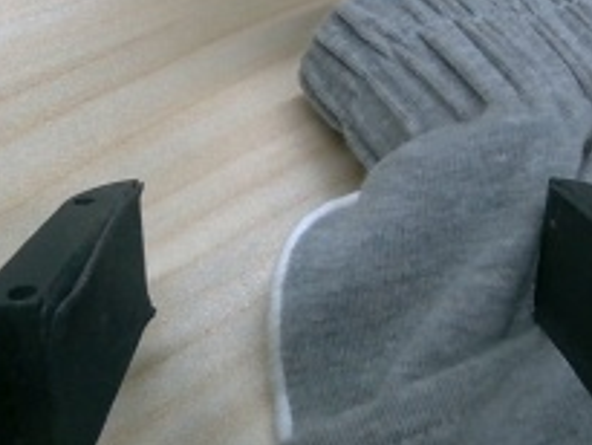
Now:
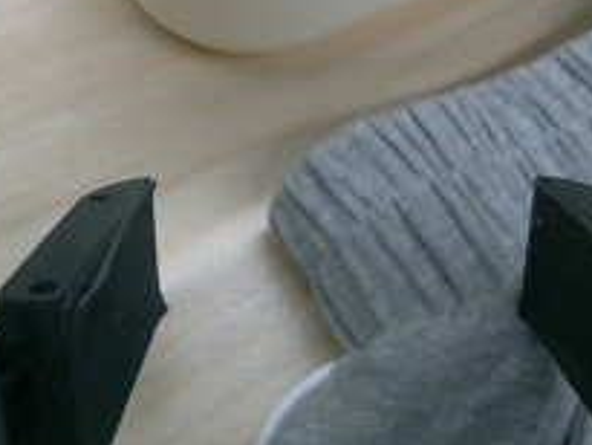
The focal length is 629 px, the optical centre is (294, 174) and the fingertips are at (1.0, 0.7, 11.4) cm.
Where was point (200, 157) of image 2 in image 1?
[227, 23]
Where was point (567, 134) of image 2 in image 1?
[578, 5]
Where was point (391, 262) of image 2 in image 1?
[419, 86]
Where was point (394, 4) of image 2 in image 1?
out of view
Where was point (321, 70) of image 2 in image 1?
out of view
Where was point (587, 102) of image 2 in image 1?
out of view
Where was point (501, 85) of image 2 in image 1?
out of view
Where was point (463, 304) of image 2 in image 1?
[488, 110]
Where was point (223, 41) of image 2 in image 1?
out of view
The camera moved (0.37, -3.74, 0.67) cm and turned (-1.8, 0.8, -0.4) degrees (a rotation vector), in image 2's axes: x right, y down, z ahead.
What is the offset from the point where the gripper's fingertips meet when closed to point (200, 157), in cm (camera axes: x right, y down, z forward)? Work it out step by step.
Match in image 1: (227, 23)
Lens distortion: small
Corrected for the turn = (227, 23) rotated by (1.8, -0.8, 0.4) degrees = (219, 1)
Shift in y = 1 - 157 = -156 px
Pixels from centre = 1 - 174 = -173 px
Depth = (focal length * move down - pixels from centre * move ahead) / shift = (629 * (-3.74) - (-173) * 0.67) / (-156) = (-2352.46 - (-115.91)) / (-156) = -2236.55 / (-156) = 14.3 cm
Right of the camera = (x - centre x) * depth / focal length = (200 - 294) * 14.3 / 629 = -2.1 cm
Down from the camera = (y - centre y) * depth / focal length = (157 - 174) * 14.3 / 629 = -0.4 cm
Offset = (right, down, depth) - fingertips = (-2.1, -0.4, 14.3) - (1.0, 0.7, 11.4) = (-3.1, -1.1, 2.9) cm
Between the fingers? no
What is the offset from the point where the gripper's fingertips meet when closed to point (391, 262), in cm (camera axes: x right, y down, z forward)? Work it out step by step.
Match in image 1: (419, 86)
Lens distortion: small
Corrected for the turn = (419, 86) rotated by (1.8, -0.8, 0.4) degrees = (411, 67)
Shift in y = 67 - 262 = -195 px
Pixels from centre = 67 - 174 = -107 px
Depth = (focal length * move down - pixels from centre * move ahead) / shift = (629 * (-3.74) - (-107) * 0.67) / (-195) = (-2352.46 - (-71.69)) / (-195) = -2280.77 / (-195) = 11.7 cm
Right of the camera = (x - centre x) * depth / focal length = (391 - 294) * 11.7 / 629 = 1.8 cm
Down from the camera = (y - centre y) * depth / focal length = (262 - 174) * 11.7 / 629 = 1.6 cm
Offset = (right, down, depth) - fingertips = (1.8, 1.6, 11.7) - (1.0, 0.7, 11.4) = (0.8, 0.9, 0.3) cm
Between the fingers? yes
